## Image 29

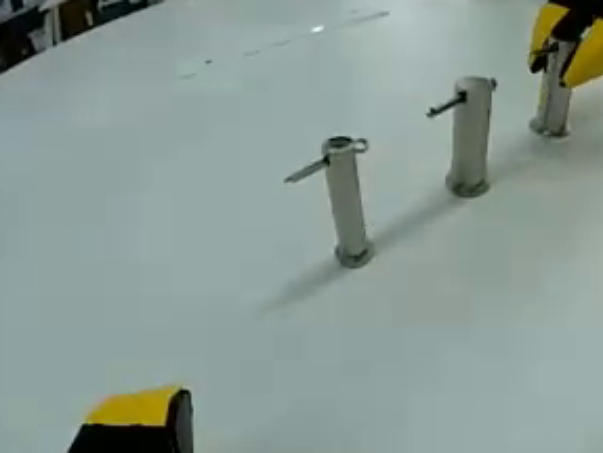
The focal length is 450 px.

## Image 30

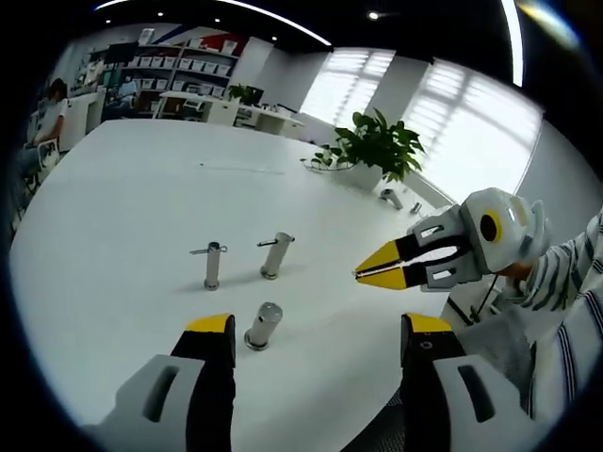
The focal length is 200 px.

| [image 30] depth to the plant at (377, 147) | 74.2 cm |
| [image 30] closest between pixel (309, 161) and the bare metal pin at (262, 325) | the bare metal pin at (262, 325) |
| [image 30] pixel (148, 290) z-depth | 15.5 cm |
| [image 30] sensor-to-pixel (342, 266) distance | 34.7 cm |
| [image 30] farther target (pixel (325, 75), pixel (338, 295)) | pixel (325, 75) |
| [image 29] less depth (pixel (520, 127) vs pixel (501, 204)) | pixel (501, 204) |
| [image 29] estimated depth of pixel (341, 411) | 15.8 cm |
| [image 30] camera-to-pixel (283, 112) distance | 332.9 cm |
